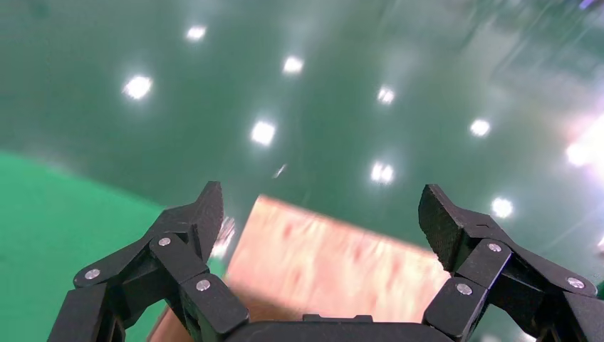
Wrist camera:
Where along the depth axis is pixel (546, 286), counting from the camera? about 88 mm
At what distance from the camera does pixel (534, 308) appear? about 92 mm
From where this photo was taken, how far away is pixel (575, 311)? about 77 mm
